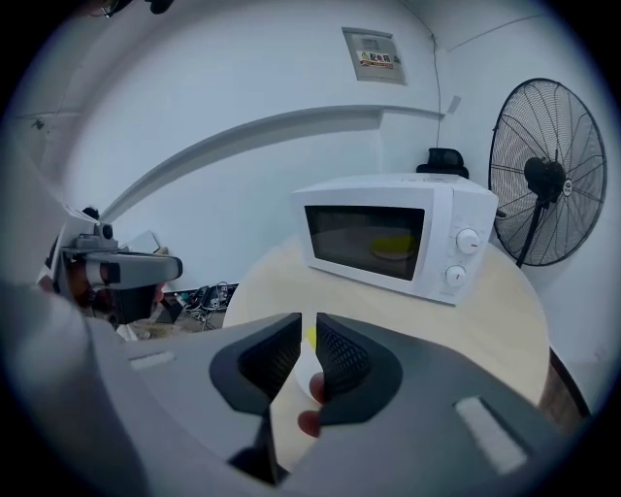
Q: Looking at this photo, what's the depth of the spot at pixel (399,263)?
A: 288 millimeters.
Q: How far does the camera sit from the spot at pixel (384,213)?
A: 258 millimeters.
Q: Measure the straight-line distance from the spot at pixel (250,241) to the spot at pixel (358,184).
A: 1262 millimeters.
Q: I want to know how far the spot at pixel (264,222) is from the spot at pixel (200,175).
A: 724 millimeters.
Q: how far between the spot at pixel (399,263) and the spot at pixel (265,169)
A: 1154 millimeters.
Q: the spot at pixel (264,222) further than 660 millimeters from cam
(Y/N)
A: Y.
Q: At what distance from the camera does the spot at pixel (265,169) appear?
A: 1076 millimeters.
Q: Of the spot at pixel (250,241) and the spot at pixel (358,184), which has the smaller depth?
A: The spot at pixel (358,184).
